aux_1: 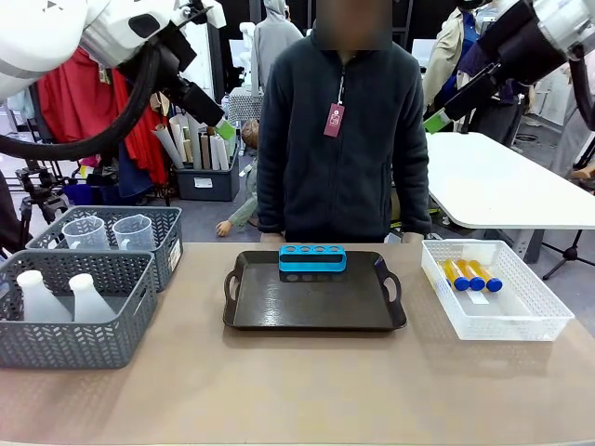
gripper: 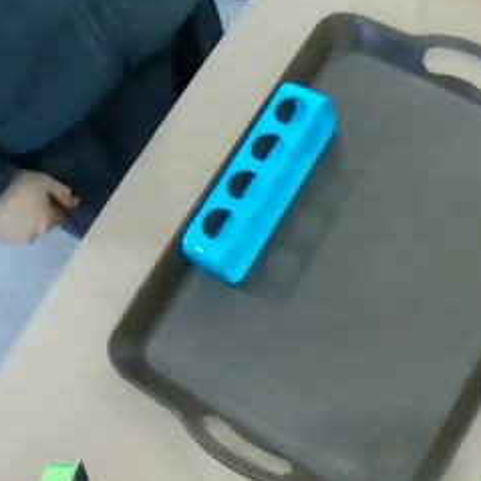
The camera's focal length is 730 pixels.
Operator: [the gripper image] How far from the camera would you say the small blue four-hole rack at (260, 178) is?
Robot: 58.4 centimetres
